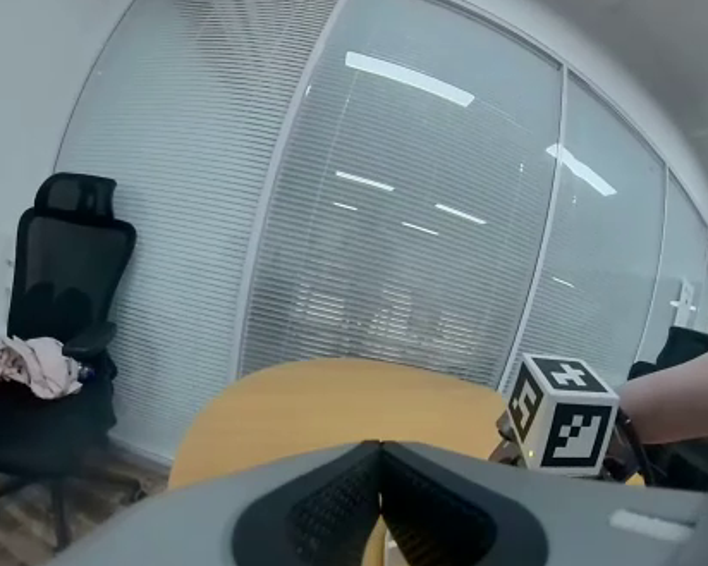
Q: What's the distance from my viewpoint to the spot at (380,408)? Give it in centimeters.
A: 53.9 centimeters
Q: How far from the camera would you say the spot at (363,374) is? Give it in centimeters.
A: 73.7 centimeters
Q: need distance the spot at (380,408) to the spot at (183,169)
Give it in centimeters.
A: 106.5 centimeters
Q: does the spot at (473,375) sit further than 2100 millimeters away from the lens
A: No
